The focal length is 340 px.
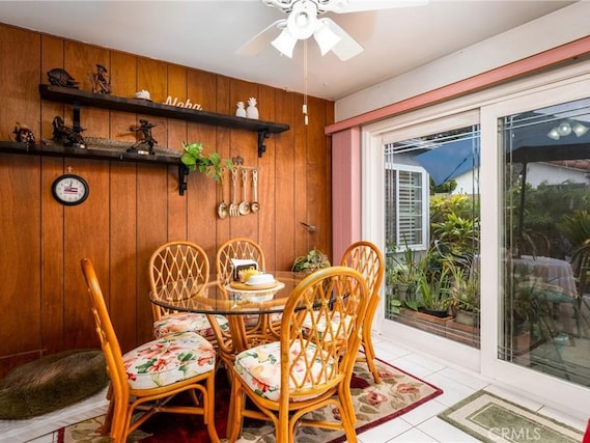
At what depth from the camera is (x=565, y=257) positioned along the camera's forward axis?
2031 mm

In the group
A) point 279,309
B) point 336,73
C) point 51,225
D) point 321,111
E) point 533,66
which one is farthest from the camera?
point 321,111

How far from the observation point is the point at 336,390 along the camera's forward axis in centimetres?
159

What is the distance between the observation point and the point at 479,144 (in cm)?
248

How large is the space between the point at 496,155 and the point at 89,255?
2952 millimetres

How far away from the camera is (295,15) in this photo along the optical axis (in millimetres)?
1640

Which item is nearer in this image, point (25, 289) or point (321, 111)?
point (25, 289)

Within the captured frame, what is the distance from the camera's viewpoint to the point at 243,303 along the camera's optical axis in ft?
5.72

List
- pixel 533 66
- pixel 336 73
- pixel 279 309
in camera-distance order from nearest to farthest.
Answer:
pixel 279 309 < pixel 533 66 < pixel 336 73

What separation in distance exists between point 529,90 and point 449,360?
2015 mm

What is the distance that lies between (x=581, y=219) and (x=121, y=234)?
3.06 m

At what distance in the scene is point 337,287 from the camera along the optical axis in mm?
1418

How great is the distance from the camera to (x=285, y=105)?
3.33 meters

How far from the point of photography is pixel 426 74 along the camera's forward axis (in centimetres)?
267

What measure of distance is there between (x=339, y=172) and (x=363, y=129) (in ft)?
1.60

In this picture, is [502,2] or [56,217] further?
[56,217]

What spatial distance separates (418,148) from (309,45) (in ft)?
4.26

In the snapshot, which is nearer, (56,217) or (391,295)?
(56,217)

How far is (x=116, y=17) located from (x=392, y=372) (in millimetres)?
2989

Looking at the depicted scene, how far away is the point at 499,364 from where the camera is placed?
2.27 metres

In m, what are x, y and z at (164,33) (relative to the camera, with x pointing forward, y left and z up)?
(2.31, 0.87, 1.26)

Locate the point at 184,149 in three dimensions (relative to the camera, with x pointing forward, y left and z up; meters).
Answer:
(2.67, 0.86, 0.56)

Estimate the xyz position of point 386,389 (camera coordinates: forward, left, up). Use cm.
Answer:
(222, -61, -111)
